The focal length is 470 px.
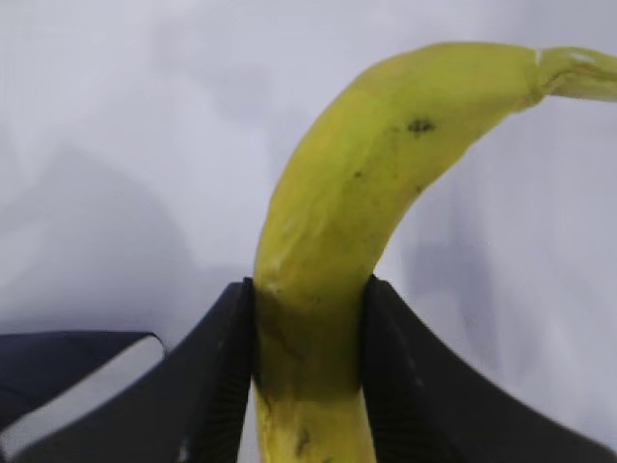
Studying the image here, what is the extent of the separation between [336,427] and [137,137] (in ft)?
0.735

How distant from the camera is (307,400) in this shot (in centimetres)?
11.1

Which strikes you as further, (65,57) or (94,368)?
(65,57)

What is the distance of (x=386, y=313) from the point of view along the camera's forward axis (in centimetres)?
9.8

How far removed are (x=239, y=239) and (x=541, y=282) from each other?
15.5 cm

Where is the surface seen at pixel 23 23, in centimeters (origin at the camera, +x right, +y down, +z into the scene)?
(-18.7, -12.4, 31.0)

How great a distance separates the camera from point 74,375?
7.67 inches

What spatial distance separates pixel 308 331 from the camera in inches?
4.21

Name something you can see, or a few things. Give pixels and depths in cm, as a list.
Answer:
- banana [337, 222]: 10.3 cm

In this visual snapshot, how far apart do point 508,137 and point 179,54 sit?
0.192 metres

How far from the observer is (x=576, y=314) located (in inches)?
8.85

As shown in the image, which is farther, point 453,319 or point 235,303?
point 453,319

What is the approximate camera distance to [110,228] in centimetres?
27.7

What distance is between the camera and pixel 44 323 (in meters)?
0.275

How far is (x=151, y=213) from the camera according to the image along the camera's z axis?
0.898ft

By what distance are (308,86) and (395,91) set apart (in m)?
0.171

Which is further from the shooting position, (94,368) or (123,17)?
(123,17)

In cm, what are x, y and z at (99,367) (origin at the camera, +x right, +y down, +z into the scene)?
(-9.1, 6.6, 20.7)
